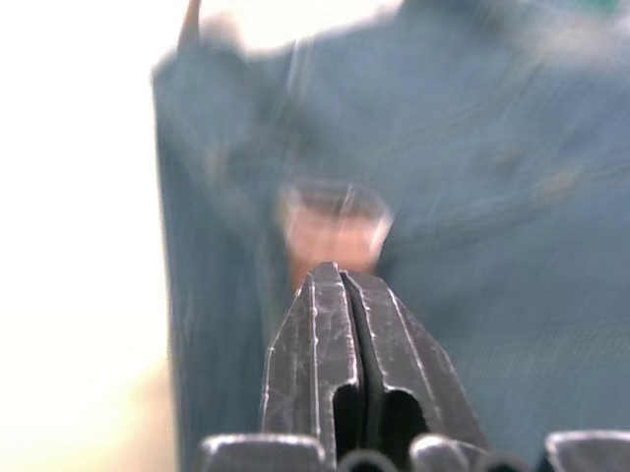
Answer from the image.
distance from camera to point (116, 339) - 150mm
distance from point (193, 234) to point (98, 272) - 43mm
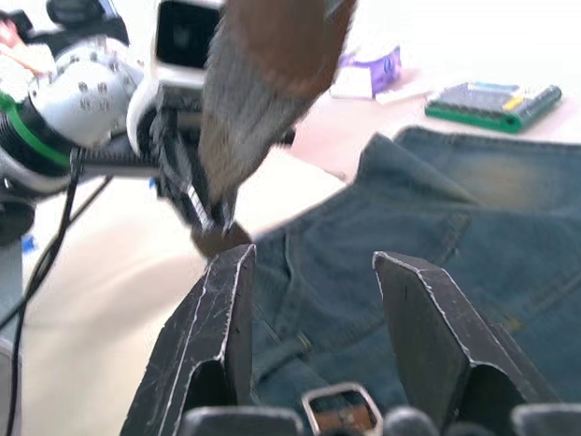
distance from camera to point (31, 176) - 270mm
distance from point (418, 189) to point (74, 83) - 329mm
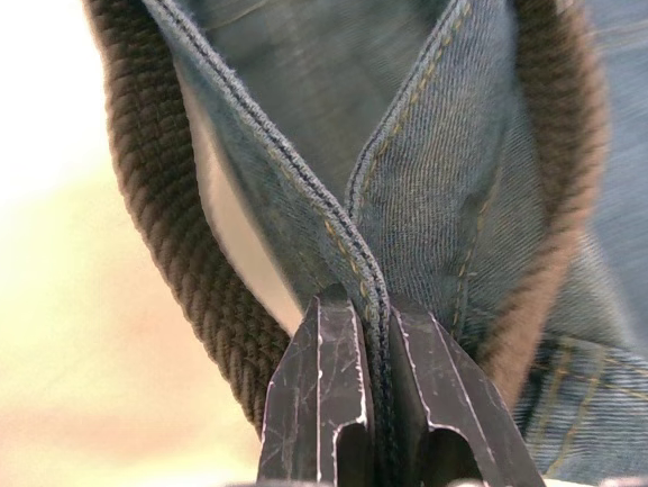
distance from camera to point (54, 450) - 97mm
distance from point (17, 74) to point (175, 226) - 78mm
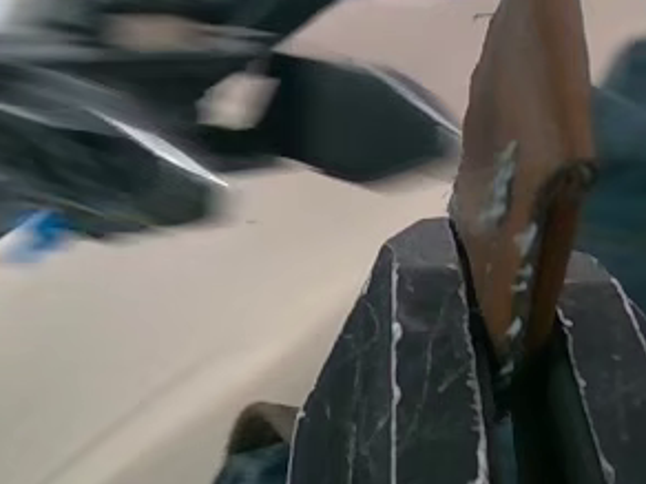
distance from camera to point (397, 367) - 66mm
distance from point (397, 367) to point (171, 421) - 378mm
